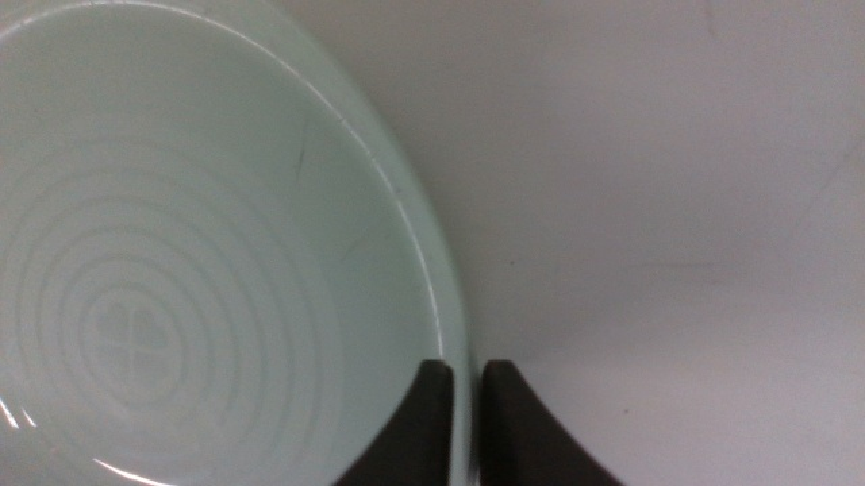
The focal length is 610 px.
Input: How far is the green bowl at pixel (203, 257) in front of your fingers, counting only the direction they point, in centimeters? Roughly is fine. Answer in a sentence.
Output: The green bowl at pixel (203, 257) lies ahead of the gripper tips, along the gripper axis, by 4 centimeters.
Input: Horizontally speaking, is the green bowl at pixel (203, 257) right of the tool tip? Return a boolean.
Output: False
